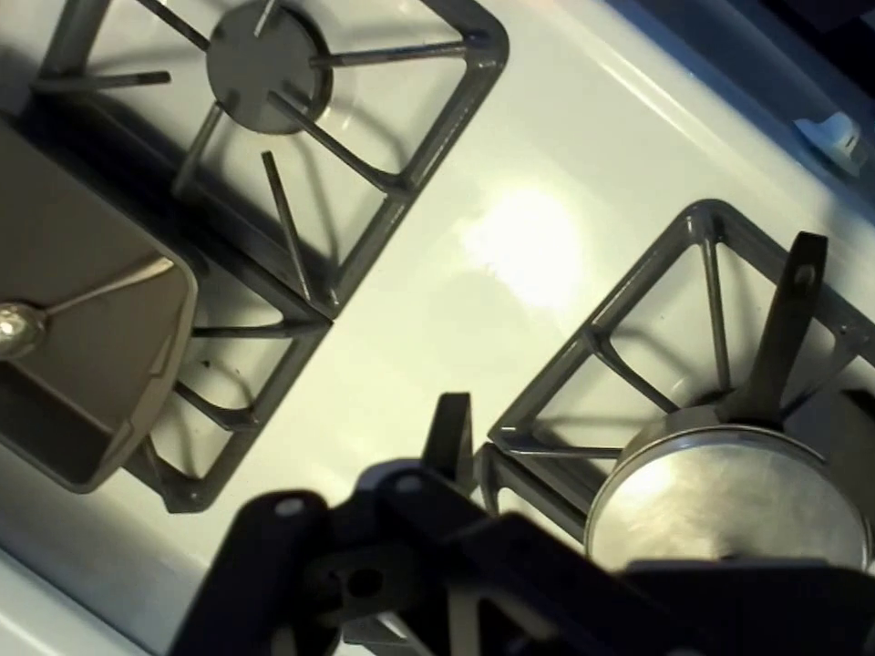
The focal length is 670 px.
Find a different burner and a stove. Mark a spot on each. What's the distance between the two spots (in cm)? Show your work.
Different burner: at (262, 46), depth ~ 43.8 cm
Stove: at (303, 110), depth ~ 45.2 cm
Gap in the image plane ~ 4.3 cm
Depth gap = 45.2 - 43.8 = 1.4 cm
Straight-line distance = sqrt(gap in the image plane**2 + depth gap**2) = sqrt(4.3**2 + 1.4**2) = 4.5 cm
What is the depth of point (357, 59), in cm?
42.6
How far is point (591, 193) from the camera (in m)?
0.443
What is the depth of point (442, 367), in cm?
50.7
